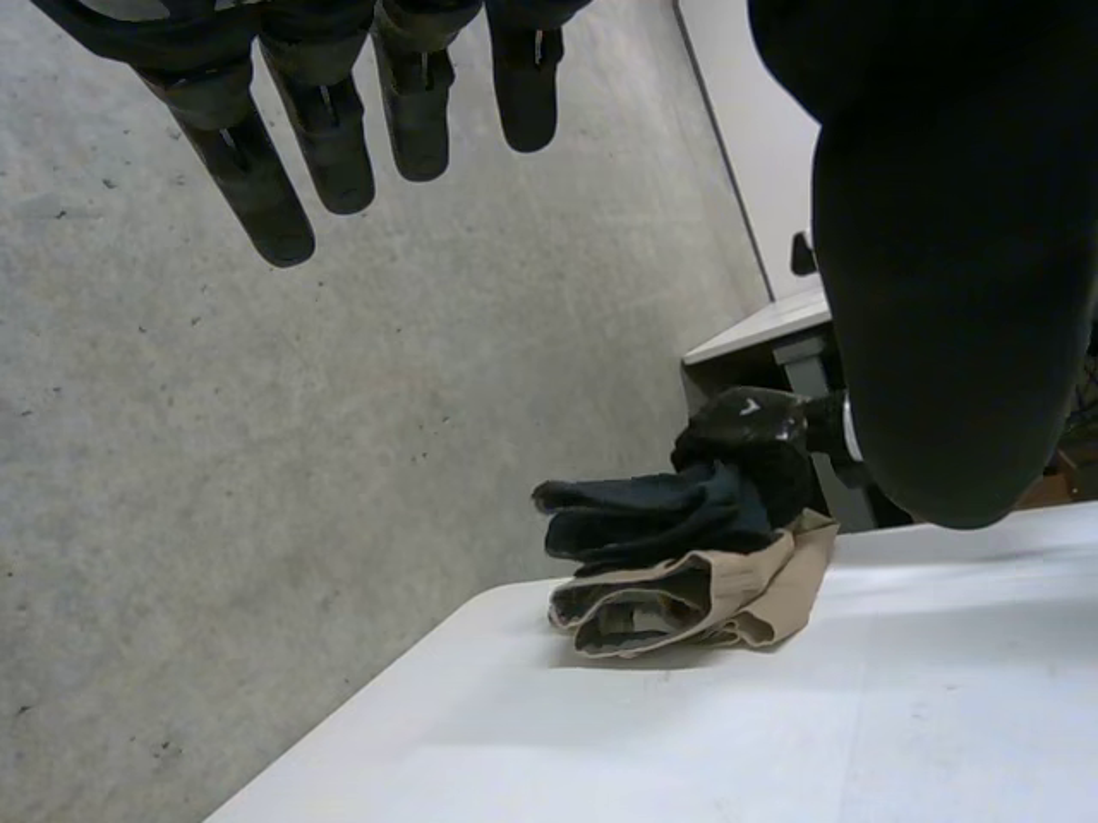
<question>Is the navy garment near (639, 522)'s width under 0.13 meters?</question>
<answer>Yes</answer>
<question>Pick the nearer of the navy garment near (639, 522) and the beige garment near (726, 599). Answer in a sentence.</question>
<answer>Measured from the camera, the closer of the navy garment near (639, 522) and the beige garment near (726, 599) is the beige garment.</answer>
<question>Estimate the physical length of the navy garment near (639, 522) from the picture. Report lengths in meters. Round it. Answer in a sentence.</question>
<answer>The real-world length of the navy garment near (639, 522) comes to approximately 0.20 meters.</answer>
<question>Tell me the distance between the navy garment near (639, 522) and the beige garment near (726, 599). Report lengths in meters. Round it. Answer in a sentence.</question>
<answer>Measured point to point, the navy garment near (639, 522) and the beige garment near (726, 599) are 0.11 meters apart.</answer>
